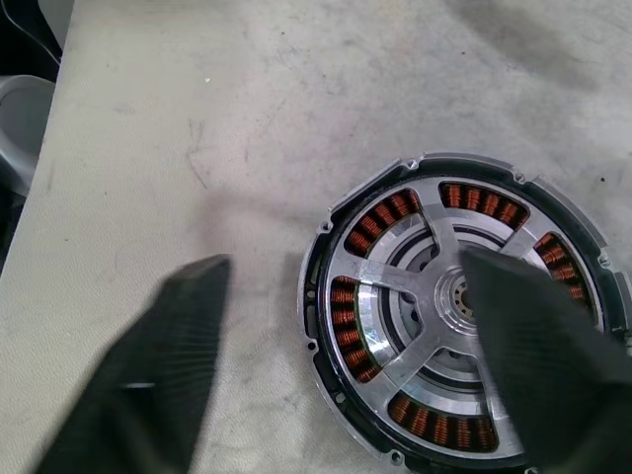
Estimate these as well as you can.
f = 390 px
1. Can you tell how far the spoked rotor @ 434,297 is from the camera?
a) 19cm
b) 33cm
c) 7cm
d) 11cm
d
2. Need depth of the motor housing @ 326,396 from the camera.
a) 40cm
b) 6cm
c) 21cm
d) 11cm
d
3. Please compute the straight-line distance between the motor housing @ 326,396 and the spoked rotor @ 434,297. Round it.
4cm
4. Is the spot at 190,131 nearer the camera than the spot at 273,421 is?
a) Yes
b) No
b
